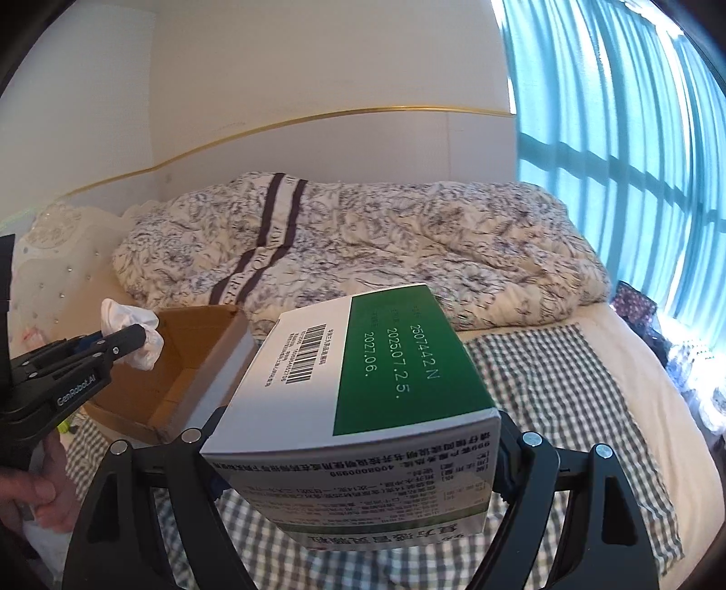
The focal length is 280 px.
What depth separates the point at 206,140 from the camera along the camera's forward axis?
1185 millimetres

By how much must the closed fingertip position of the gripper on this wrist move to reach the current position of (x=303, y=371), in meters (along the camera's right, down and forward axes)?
(-0.021, -0.014, -0.038)

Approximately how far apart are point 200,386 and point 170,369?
0.278 meters

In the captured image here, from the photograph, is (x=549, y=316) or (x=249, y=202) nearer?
(x=549, y=316)

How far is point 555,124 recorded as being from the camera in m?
0.944

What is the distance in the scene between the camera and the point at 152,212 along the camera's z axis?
0.887m

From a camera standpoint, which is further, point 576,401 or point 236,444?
point 576,401

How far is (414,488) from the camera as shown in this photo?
0.062m

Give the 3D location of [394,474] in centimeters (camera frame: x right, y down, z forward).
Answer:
(0.8, 4.2, 6.0)

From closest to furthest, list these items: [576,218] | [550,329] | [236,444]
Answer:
[236,444]
[550,329]
[576,218]

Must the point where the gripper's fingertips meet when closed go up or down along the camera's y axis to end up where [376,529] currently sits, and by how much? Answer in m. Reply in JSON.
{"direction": "down", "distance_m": 0.042}

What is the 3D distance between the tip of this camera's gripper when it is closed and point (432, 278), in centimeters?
52.5

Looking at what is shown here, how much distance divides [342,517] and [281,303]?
1.938 feet

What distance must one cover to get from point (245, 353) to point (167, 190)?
1603mm

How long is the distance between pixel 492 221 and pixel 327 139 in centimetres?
86.8

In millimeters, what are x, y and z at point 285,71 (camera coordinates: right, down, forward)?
(-380, -1145, 975)

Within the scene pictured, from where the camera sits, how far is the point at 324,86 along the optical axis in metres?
1.006

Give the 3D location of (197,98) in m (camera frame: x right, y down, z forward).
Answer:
(-0.942, -1.178, 1.057)

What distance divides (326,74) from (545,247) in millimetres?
1190

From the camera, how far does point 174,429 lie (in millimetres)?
227

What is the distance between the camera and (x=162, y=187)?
1337 mm

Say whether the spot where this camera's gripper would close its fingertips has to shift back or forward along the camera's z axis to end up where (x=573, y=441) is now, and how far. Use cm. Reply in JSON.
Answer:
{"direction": "forward", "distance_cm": 15.6}

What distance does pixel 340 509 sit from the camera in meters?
0.068

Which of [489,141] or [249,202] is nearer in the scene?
[249,202]

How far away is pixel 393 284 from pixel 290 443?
1.866 feet

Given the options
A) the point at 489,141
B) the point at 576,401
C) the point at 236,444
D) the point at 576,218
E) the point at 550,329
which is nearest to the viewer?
the point at 236,444

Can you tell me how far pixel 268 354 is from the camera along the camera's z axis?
11.0 centimetres
